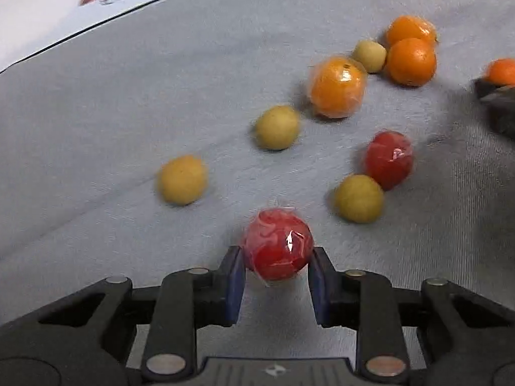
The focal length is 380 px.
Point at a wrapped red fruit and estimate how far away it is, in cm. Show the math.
Position in the image: (278, 243)
Endpoints: (251, 270), (301, 218)
Apparent size = √((301 - 251)² + (270 - 218)²) = 72 px
Actual size ≈ 2.8 cm
Depth = focal length · actual size / apparent size = 380 · 2.8 / 72 = 14.8 cm
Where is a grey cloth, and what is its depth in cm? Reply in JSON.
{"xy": [89, 91], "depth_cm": 26.7}
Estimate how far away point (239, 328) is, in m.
0.17
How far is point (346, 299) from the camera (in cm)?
9.7
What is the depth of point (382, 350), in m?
0.07
